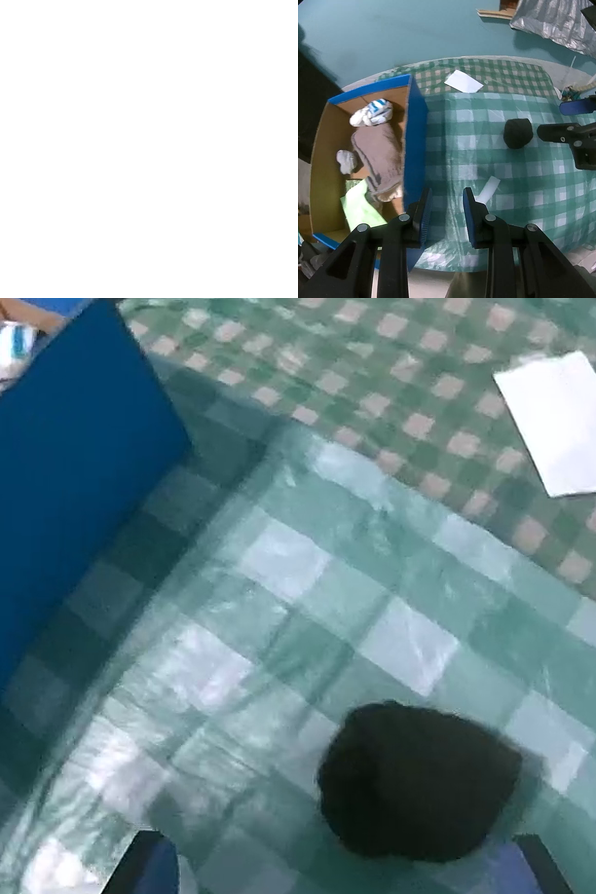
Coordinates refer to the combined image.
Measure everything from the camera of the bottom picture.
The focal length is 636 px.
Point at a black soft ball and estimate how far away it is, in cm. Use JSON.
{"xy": [412, 787], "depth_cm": 20.8}
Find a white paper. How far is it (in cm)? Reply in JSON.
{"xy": [566, 426], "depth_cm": 61.9}
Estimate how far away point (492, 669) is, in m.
0.257
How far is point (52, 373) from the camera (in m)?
0.195
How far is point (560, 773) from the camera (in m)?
0.245
